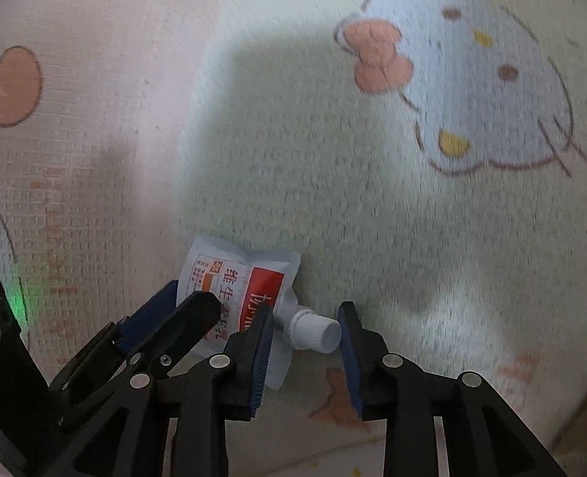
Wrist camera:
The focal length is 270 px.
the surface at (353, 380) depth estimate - 7.7 cm
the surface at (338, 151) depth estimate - 12.6 cm
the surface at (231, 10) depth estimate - 15.1 cm
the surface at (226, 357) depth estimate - 7.7 cm
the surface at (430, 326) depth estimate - 11.0 cm
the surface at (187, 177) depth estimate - 17.1 cm
